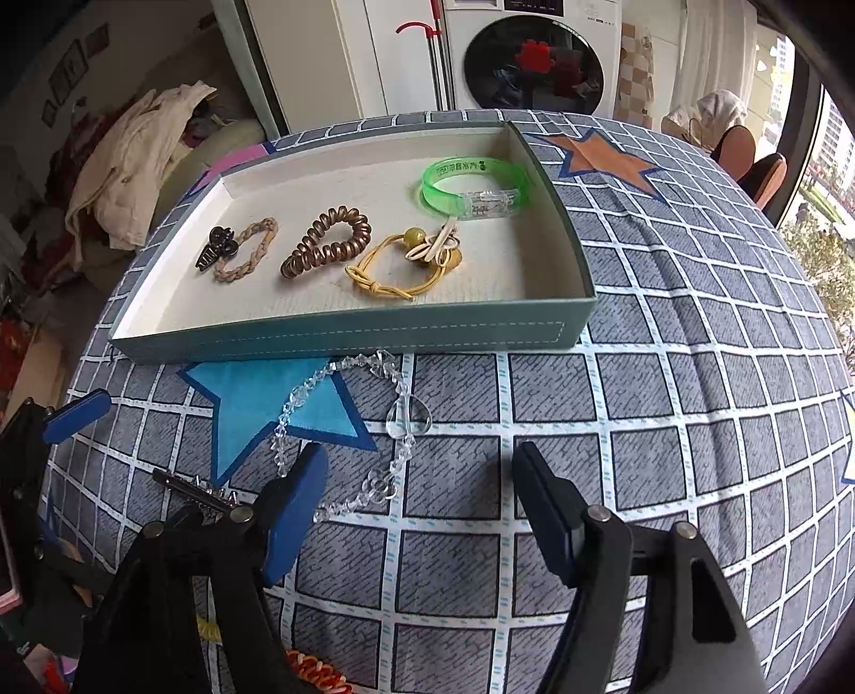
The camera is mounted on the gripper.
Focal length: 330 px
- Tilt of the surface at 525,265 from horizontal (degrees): 2
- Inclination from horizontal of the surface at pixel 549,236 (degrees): 76
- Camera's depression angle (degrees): 57
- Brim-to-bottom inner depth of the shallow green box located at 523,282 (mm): 32
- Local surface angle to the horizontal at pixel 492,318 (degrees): 87
